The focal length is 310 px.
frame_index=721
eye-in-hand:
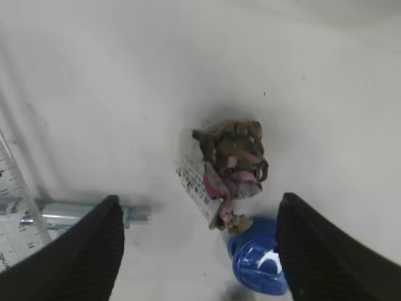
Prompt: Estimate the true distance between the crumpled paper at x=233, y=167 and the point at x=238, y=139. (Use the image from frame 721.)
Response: 1.4 cm

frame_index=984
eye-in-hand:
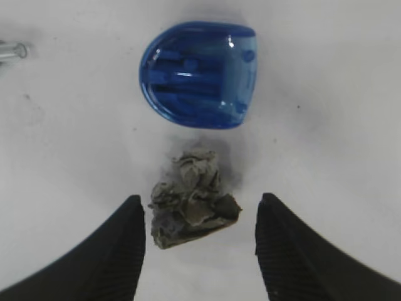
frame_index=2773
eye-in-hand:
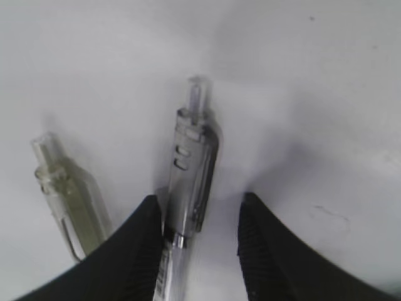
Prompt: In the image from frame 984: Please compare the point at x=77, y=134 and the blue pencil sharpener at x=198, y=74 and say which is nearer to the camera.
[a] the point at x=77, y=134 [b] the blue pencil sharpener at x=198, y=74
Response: [b] the blue pencil sharpener at x=198, y=74

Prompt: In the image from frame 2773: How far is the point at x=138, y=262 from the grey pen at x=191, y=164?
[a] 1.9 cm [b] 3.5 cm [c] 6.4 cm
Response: [b] 3.5 cm

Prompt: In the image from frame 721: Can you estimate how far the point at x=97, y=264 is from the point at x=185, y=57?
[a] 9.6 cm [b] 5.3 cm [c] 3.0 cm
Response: [a] 9.6 cm

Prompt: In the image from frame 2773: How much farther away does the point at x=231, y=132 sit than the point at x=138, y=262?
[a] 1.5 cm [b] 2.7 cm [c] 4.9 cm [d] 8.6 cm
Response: [b] 2.7 cm

